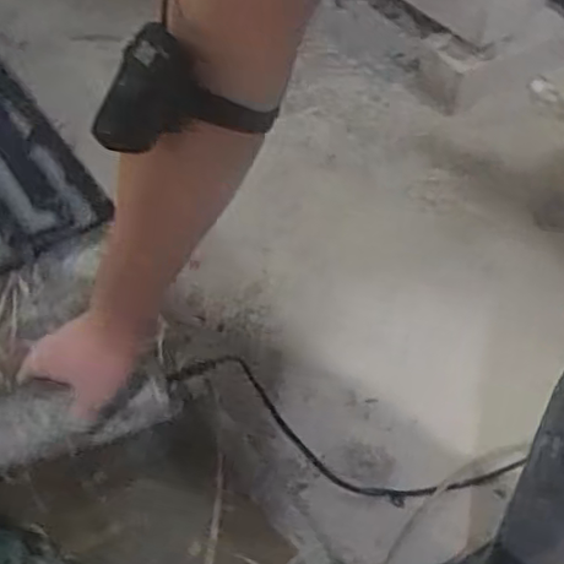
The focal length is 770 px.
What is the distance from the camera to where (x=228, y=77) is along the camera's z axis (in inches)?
17.31

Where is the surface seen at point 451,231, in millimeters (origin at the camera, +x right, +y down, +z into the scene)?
(313, -92, 1381)

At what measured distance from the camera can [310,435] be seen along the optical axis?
1048 mm

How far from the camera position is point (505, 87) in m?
1.592

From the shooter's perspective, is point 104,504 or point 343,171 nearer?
point 104,504

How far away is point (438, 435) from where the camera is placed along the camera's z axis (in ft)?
3.635

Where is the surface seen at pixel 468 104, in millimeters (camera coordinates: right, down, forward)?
(389, -365, 1556)

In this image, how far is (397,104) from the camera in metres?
1.602

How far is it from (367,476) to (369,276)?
39.3cm

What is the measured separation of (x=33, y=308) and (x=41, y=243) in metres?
0.097

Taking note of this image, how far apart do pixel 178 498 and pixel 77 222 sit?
1.344ft

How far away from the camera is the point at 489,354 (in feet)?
4.003

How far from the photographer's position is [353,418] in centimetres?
107.5

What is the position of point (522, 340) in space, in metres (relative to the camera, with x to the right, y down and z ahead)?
(0.401, 0.097, 1.239)

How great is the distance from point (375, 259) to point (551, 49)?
695mm

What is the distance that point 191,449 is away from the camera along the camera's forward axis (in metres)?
0.747

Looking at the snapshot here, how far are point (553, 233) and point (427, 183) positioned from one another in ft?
0.845

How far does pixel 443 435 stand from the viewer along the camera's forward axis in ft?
3.658

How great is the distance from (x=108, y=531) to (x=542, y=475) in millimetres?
394
